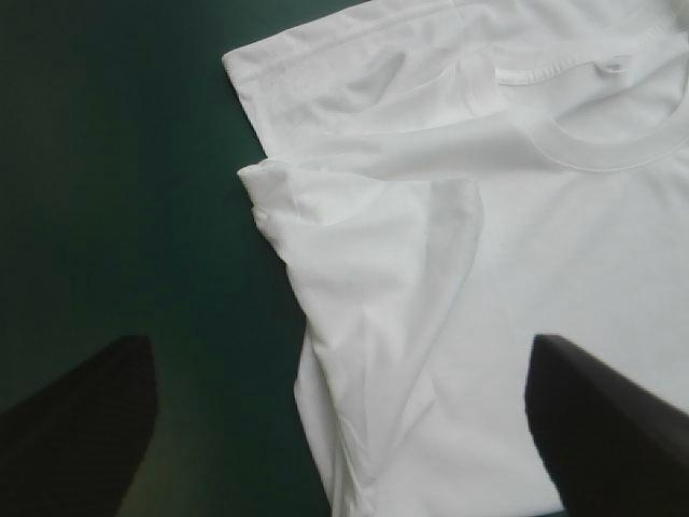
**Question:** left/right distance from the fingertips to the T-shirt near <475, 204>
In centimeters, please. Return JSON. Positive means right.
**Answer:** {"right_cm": 8.3}

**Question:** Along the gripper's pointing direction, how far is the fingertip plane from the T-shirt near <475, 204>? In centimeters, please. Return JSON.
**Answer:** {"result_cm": 21.1}

